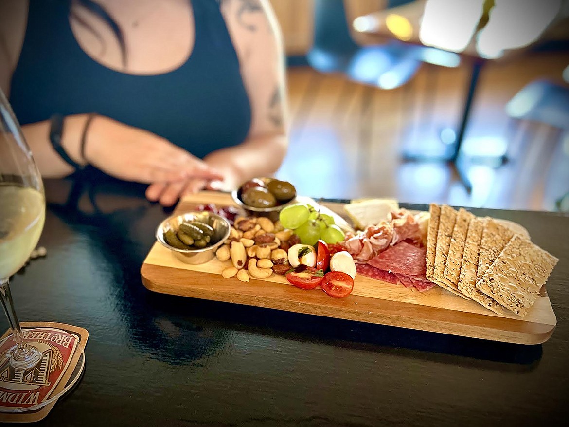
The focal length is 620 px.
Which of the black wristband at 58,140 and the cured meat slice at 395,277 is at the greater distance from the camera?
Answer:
the black wristband
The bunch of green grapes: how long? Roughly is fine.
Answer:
2 in
